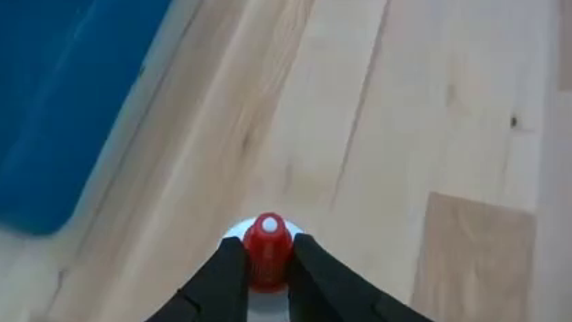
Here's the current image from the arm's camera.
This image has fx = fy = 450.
What is the true 3D distance from the spot at pixel [52, 33] to the spot at pixel [505, 189]? Roughly 11.7 in in a straight line.
which of the spot at pixel [52, 33] and the spot at pixel [557, 102] does the camera see from farther away Probably the spot at pixel [52, 33].
Compare the spot at pixel [530, 313] with the spot at pixel [200, 41]: which one is closer to the camera? The spot at pixel [530, 313], it seems.
Compared with the spot at pixel [519, 215], is the spot at pixel [397, 91] closer to the camera? No.
Let me know the depth of the spot at pixel [505, 189]. The depth is 8.7 in.
The spot at pixel [530, 313] is how far from the spot at pixel [200, 41]? About 9.0 in.
